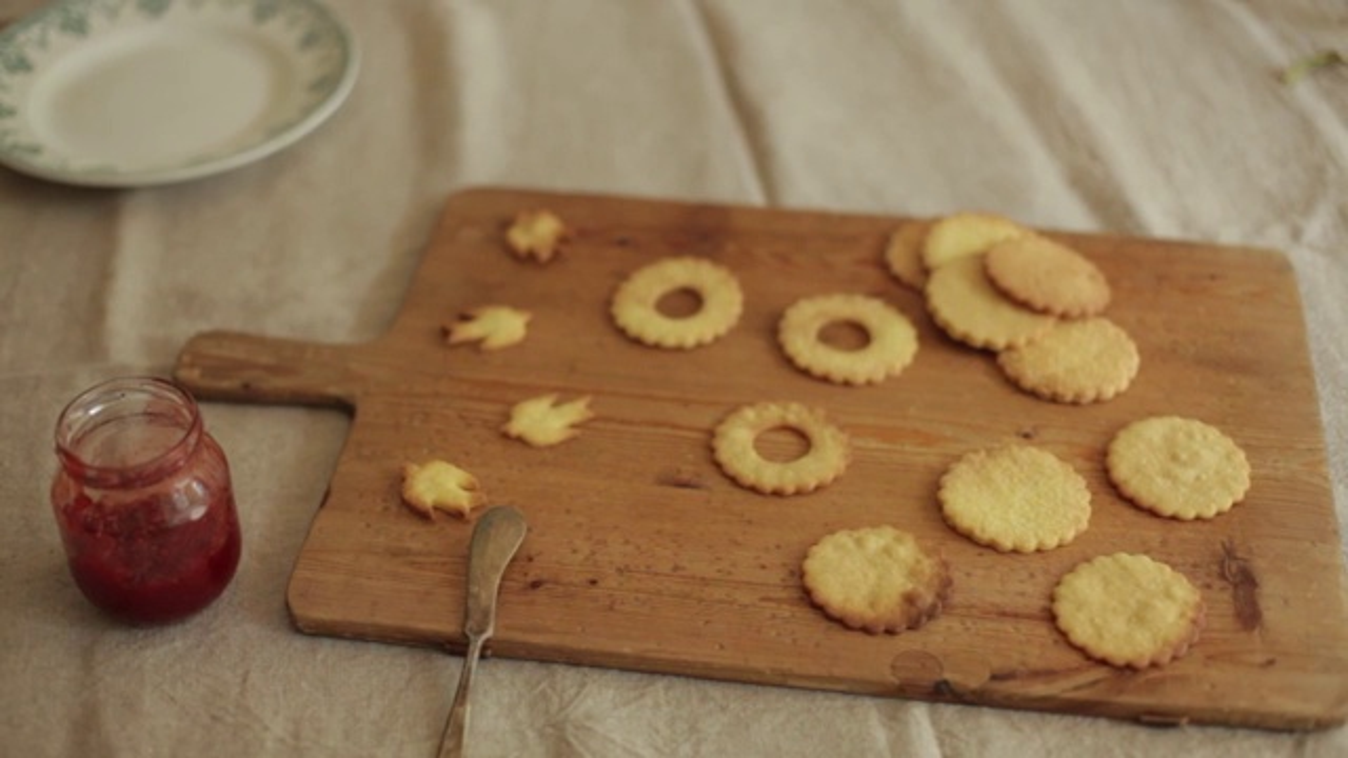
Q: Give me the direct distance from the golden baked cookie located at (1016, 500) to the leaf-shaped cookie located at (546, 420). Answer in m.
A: 0.195m
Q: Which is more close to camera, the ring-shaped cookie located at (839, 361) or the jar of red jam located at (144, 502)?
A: The jar of red jam
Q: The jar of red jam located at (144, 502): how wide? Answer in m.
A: 0.065m
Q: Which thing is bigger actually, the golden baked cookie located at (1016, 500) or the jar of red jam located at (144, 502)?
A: The jar of red jam
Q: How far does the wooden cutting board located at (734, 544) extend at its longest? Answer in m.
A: 0.468m
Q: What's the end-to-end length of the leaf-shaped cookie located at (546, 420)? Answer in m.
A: 0.038m
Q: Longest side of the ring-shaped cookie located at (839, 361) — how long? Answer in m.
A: 0.060m
